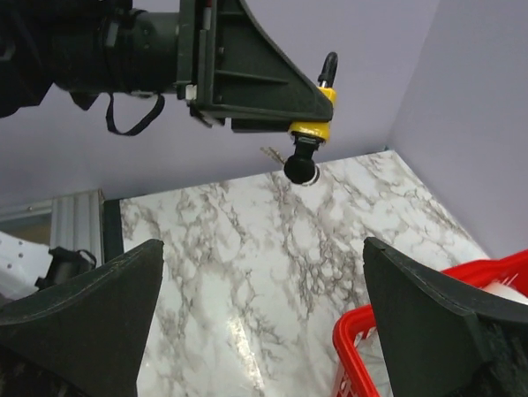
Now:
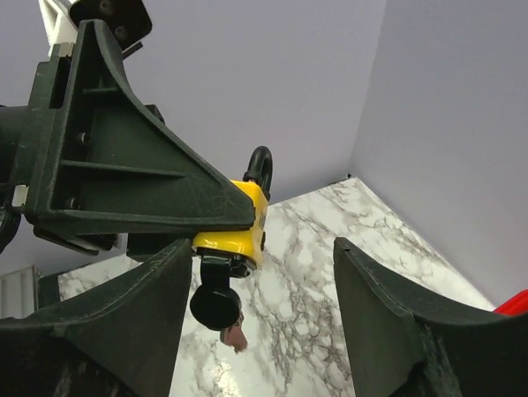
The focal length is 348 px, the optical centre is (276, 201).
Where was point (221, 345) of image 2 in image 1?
[254, 274]
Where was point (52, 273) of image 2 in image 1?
[113, 198]
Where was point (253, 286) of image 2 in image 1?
[287, 231]
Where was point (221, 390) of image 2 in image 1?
[252, 309]
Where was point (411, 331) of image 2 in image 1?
on the gripper
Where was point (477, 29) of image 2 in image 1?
out of view
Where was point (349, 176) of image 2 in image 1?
[386, 148]
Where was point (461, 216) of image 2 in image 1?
[489, 192]
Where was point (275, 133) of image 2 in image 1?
hidden
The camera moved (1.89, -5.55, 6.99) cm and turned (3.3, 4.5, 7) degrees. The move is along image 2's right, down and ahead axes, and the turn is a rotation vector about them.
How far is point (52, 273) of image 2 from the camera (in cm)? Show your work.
In image 1: (113, 198)
Lens distortion: small
With the camera's turn undone = (113, 198) rotated by (-3.3, -4.5, -7) degrees = (80, 241)
Parallax in y = 241 - 273 = -32 px
Pixels from centre = 241 - 201 = 40 px
Depth = (focal length * move down - pixels from centre * move ahead) / parallax = (348 * (-5.55) - 40 * 6.99) / (-32) = (-1931.4 - 279.6) / (-32) = -2211 / (-32) = 69.1 cm
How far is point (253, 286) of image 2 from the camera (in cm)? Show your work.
In image 1: (287, 231)
Lens distortion: small
With the camera's turn undone = (287, 231) rotated by (-3.3, -4.5, -7) degrees = (265, 251)
Parallax in y = 251 - 286 = -35 px
Pixels from centre = 251 - 201 = 50 px
Depth = (focal length * move down - pixels from centre * move ahead) / parallax = (348 * (-5.55) - 50 * 6.99) / (-35) = (-1931.4 - 349.5) / (-35) = -2280.9 / (-35) = 65.2 cm
